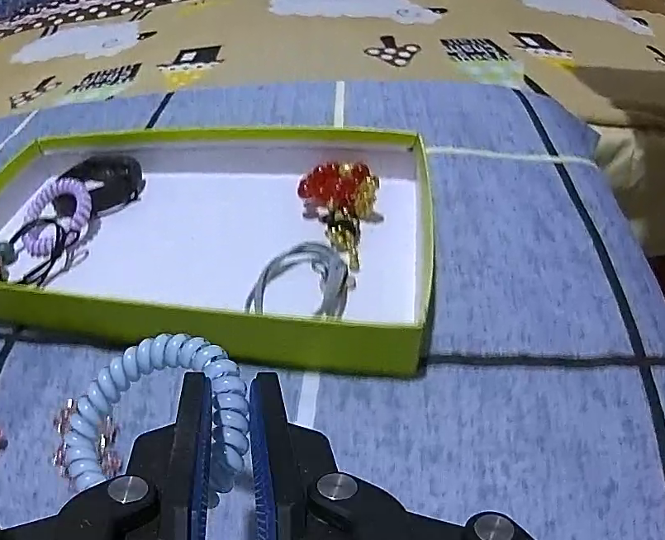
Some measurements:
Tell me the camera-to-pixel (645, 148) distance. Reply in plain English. It's 0.501 m away.
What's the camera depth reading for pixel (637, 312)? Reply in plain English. Looks like 0.226 m.
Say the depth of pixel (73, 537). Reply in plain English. The camera is 0.057 m from pixel (73, 537).
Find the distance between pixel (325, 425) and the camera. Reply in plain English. Looks like 0.193 m.
